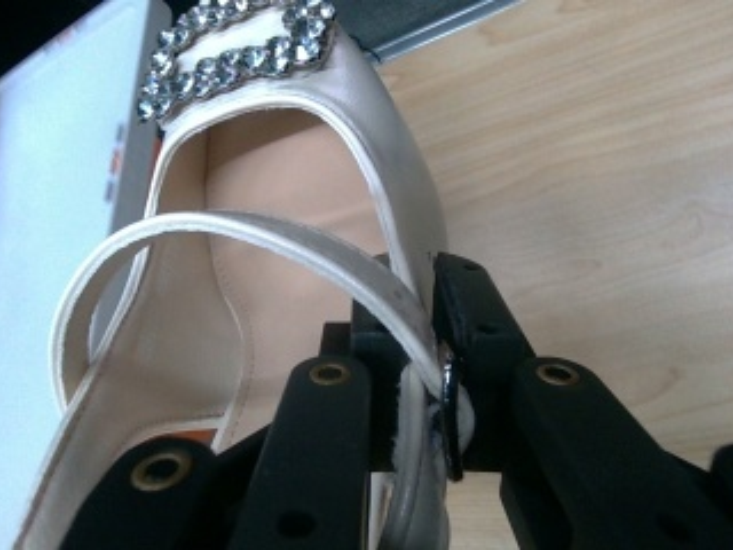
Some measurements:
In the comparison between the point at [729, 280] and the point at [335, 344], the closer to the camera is the point at [335, 344].
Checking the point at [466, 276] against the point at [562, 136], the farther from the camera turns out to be the point at [562, 136].
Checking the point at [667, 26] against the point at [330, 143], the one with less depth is the point at [330, 143].
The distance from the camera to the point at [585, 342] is 25 centimeters.
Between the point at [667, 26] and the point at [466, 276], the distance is 27 centimeters.
